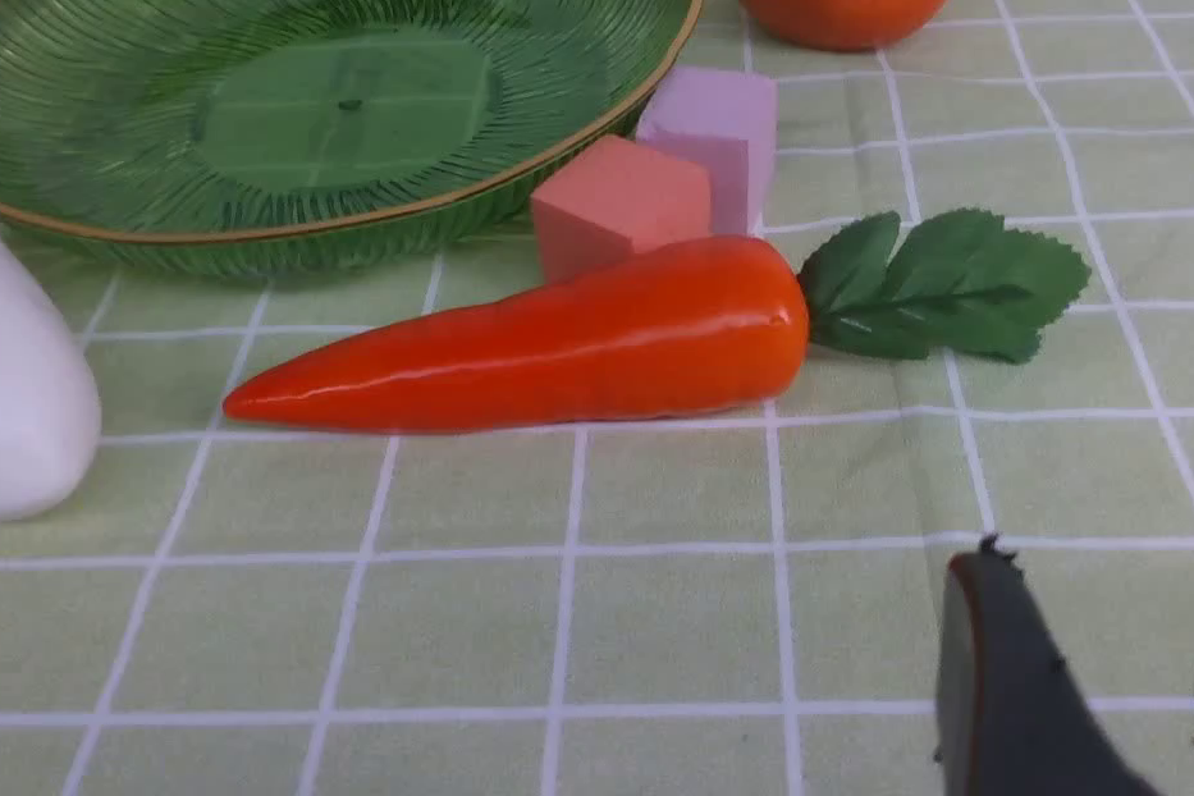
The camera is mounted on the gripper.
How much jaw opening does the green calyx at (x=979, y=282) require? The green calyx at (x=979, y=282) measures 1.3 inches across.
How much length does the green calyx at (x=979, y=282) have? The longest measurement of the green calyx at (x=979, y=282) is around 2.6 inches.
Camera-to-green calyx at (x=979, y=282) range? The distance from the camera to the green calyx at (x=979, y=282) is 10.5 inches.
